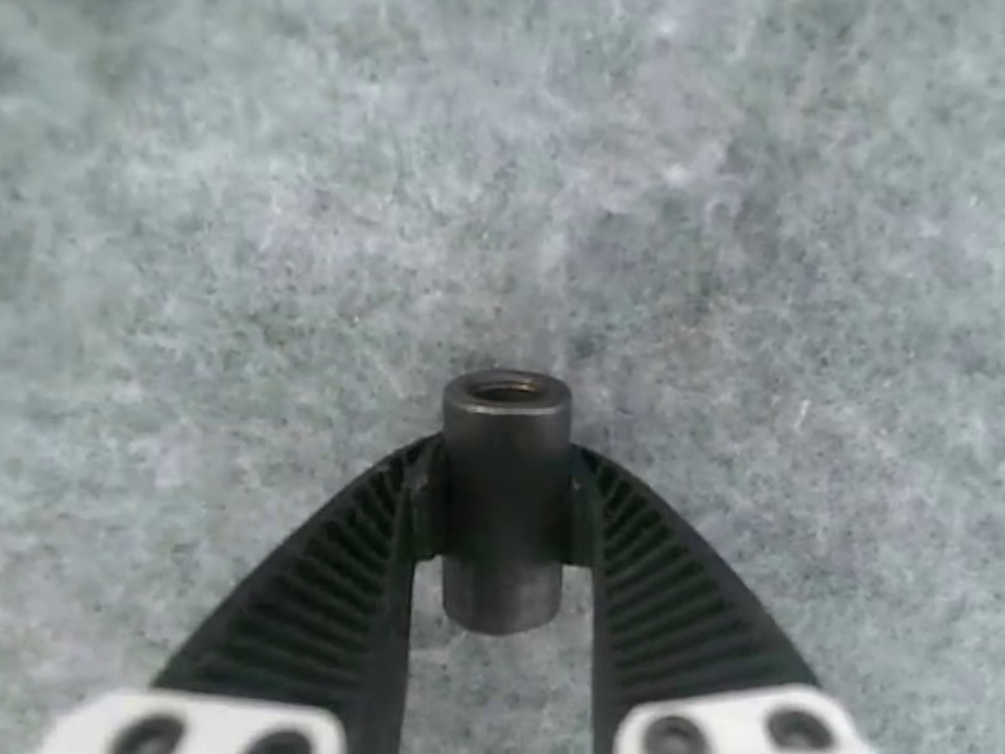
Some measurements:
Operator: Tell me the width of the dark cylindrical sleeve in the real world.
Robot: Roughly 0.018 m.
Operator: What would a ruler say the dark cylindrical sleeve is, lengthwise?
Robot: Roughly 0.039 m.
Operator: Find the distance between the dark cylindrical sleeve and the camera.
Robot: Roughly 0.111 m.
